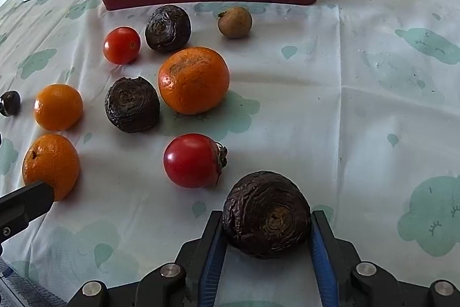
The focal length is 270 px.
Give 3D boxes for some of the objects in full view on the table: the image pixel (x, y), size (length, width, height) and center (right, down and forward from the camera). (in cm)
red tomato: [192, 160], [2.9, 2.2, 2.3], [-1.6, 0.6, 13.4] cm
orange citrus fruit: [193, 80], [3.7, 3.5, 3.0], [-2.0, -3.7, 15.3] cm

